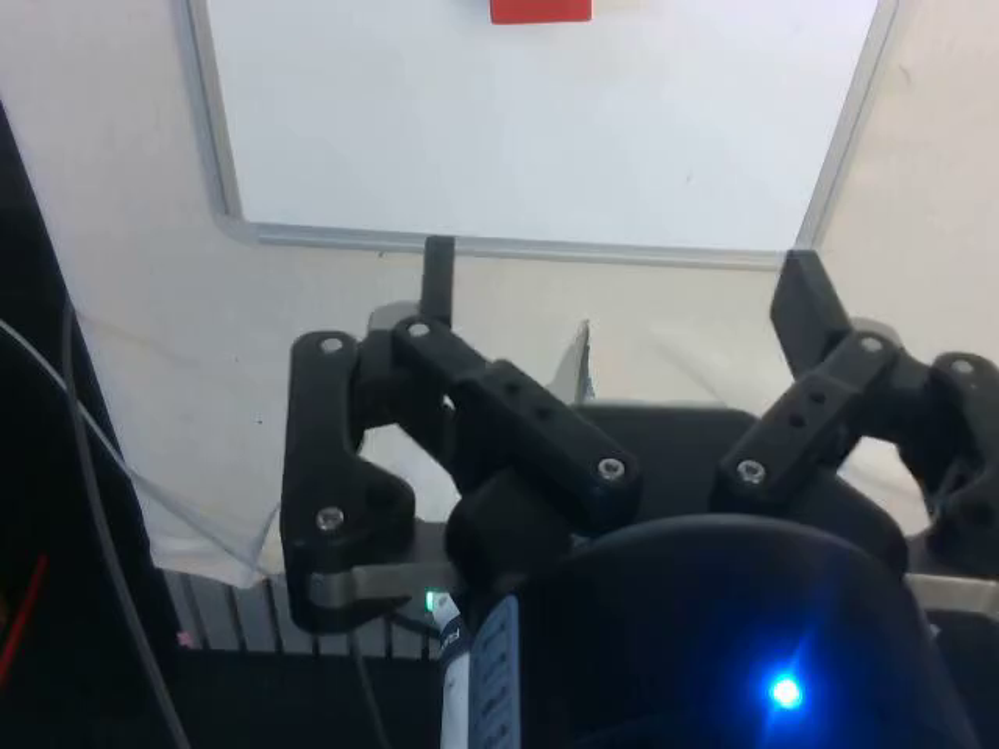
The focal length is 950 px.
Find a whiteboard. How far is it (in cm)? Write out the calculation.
Location: (661, 128)
Edges: (213, 129), (851, 129)
Apparent size = 851 − 213 = 638 px
Actual size ≈ 37.9 cm
Distance = focal length × actual size / apparent size = 950 × 37.9 / 638 = 56.4 cm
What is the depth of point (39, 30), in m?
0.53
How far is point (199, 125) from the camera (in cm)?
56.7
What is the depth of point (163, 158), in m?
0.59
